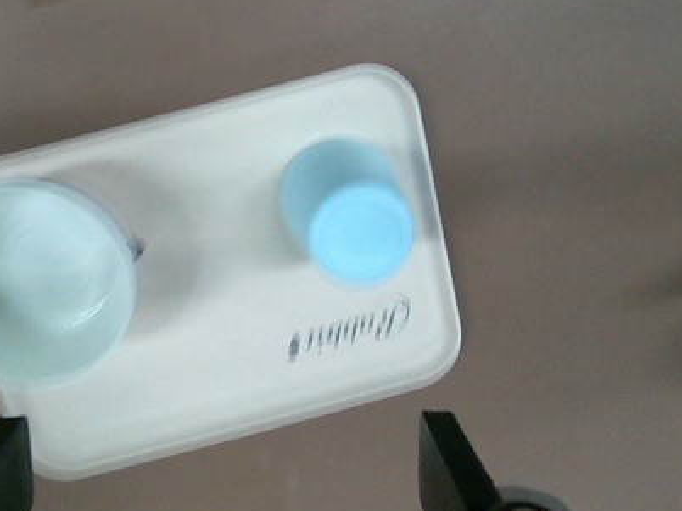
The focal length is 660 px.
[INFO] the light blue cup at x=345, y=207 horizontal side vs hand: Right.
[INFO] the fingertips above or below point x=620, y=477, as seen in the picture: Above.
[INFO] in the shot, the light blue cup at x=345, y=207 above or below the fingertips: Above.
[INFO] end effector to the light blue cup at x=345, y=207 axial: 171 mm.
